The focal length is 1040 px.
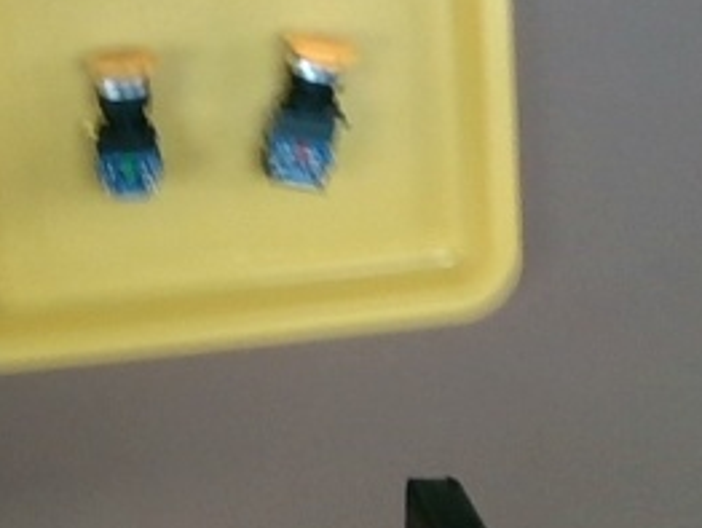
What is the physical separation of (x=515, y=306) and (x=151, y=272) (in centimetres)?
21.5

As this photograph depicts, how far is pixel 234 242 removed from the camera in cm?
60.4

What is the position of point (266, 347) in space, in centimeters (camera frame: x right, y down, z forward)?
(-5.1, 4.8, 62.9)

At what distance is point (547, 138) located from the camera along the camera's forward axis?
1.995 ft

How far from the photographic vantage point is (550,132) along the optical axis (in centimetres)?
60.7

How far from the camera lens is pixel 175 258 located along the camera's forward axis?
0.60 meters

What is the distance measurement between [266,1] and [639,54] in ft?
0.69

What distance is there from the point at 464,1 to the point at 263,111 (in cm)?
12.4

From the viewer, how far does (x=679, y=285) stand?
65.2 cm

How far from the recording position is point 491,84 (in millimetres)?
566

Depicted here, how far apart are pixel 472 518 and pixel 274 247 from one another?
1.544 ft

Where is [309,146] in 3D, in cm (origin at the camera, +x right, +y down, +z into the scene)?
(-2.3, -6.3, 55.6)

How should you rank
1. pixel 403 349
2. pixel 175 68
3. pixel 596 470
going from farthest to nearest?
pixel 596 470 > pixel 403 349 > pixel 175 68

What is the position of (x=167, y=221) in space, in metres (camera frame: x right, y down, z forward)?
(-0.106, -0.024, 0.593)

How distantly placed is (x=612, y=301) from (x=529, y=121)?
0.401ft

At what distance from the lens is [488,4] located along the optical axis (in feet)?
1.81

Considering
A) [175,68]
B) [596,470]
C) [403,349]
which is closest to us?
[175,68]

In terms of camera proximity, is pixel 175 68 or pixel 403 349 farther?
pixel 403 349

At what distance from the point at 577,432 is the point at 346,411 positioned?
14.1 cm

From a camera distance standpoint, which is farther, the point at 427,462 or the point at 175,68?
the point at 427,462

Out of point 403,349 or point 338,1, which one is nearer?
point 338,1

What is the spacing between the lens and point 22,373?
611mm

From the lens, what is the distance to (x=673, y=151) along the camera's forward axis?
2.040ft
